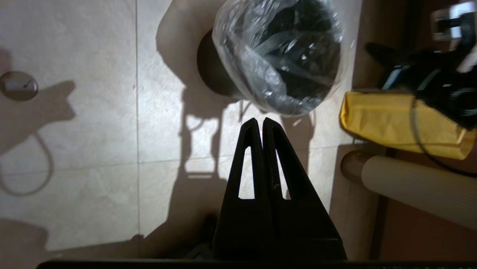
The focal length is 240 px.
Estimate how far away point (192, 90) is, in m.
0.67
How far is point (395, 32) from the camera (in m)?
1.09
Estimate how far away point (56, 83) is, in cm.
52.0
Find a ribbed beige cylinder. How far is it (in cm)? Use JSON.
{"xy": [436, 191], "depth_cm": 76.5}
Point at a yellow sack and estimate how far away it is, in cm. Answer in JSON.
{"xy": [375, 116], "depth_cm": 86.5}
